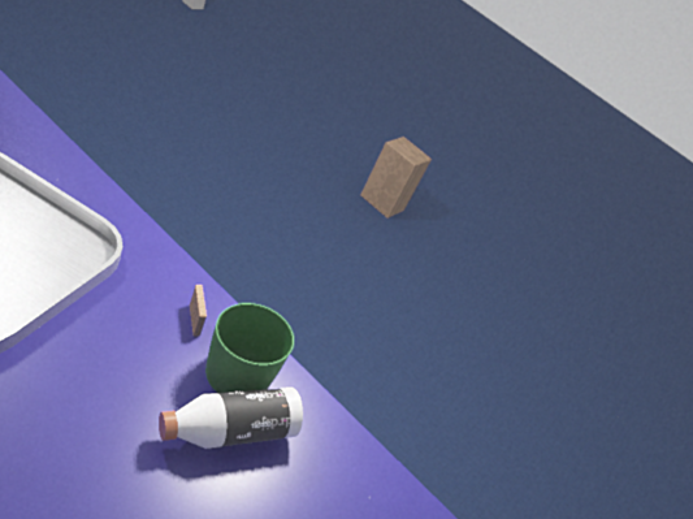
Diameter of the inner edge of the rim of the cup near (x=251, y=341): 3.5 inches
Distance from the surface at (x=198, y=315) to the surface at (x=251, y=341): 2.9 inches
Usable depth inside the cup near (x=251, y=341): 3.0 inches
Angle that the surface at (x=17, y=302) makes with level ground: 0 degrees
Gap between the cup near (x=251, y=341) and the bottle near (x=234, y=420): 0.3 inches
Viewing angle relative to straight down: 53 degrees
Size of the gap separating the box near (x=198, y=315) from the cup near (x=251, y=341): 1.0 inches
